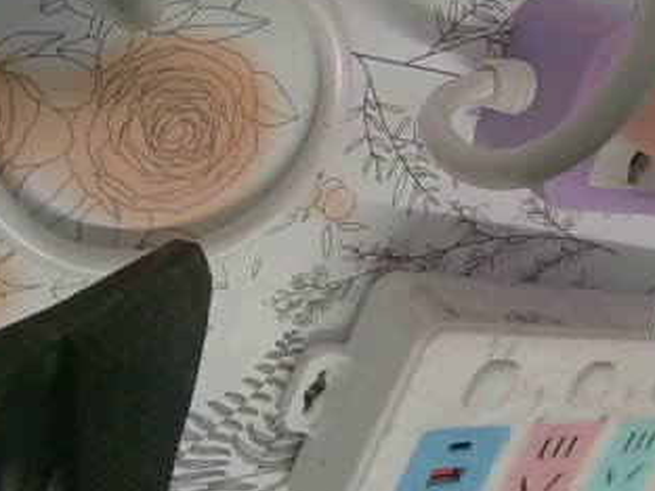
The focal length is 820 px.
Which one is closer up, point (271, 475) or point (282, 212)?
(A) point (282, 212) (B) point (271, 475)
A
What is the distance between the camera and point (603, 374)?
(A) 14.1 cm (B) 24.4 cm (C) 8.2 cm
B
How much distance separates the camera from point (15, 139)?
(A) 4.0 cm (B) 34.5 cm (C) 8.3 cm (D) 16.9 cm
D
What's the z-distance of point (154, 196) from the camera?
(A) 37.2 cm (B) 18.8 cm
B
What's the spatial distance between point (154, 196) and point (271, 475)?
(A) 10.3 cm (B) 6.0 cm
A
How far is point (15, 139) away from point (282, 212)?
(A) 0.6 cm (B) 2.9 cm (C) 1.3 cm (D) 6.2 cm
D
